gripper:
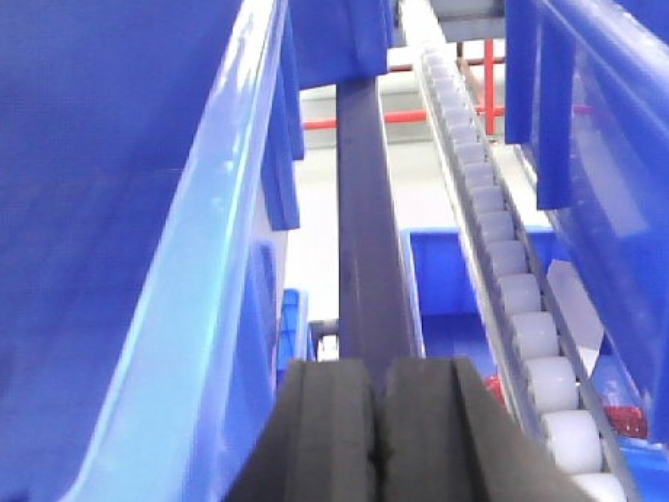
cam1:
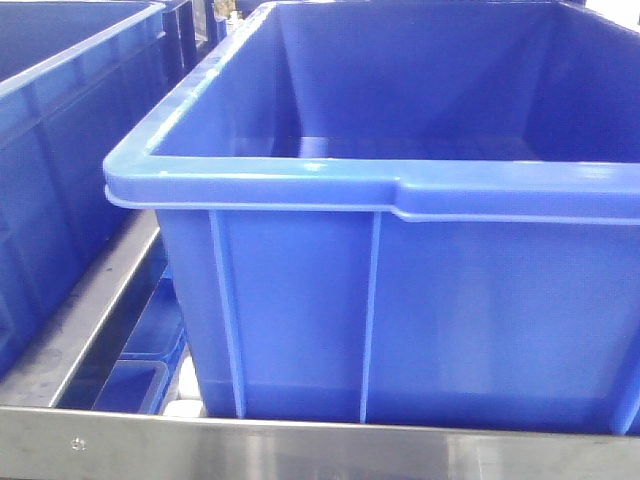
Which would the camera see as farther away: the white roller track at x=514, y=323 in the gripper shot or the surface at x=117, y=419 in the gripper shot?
the white roller track at x=514, y=323 in the gripper shot

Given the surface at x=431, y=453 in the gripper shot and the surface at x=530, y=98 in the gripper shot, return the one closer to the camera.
the surface at x=431, y=453 in the gripper shot

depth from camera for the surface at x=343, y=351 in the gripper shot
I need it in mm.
353 mm

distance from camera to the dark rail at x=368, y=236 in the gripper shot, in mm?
451 mm

